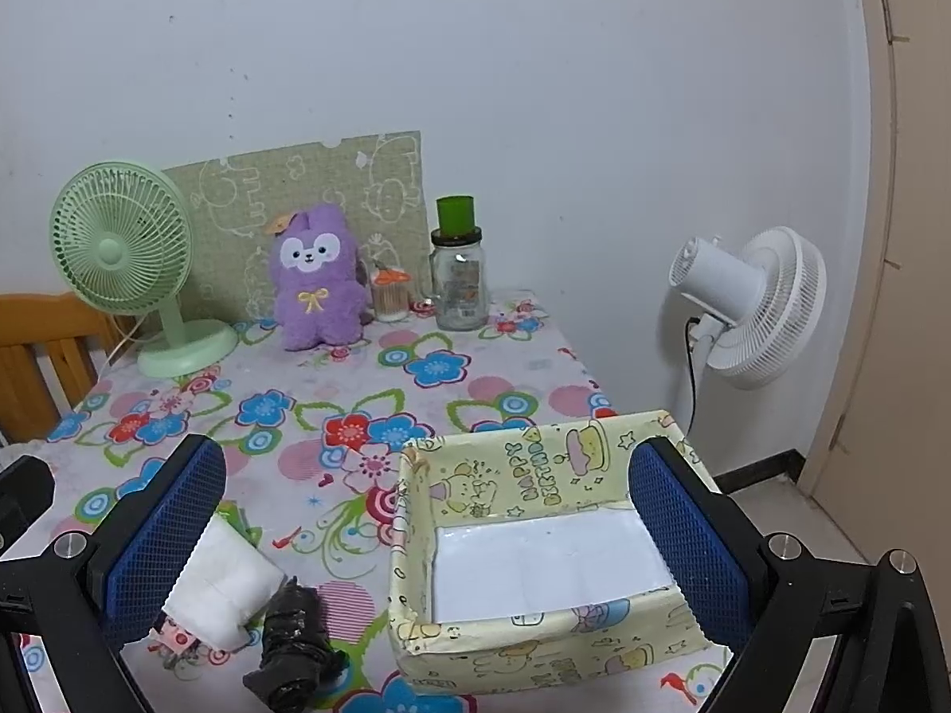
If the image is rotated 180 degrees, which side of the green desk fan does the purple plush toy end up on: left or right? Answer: Left.
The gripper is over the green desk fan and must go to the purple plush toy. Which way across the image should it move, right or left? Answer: Right.
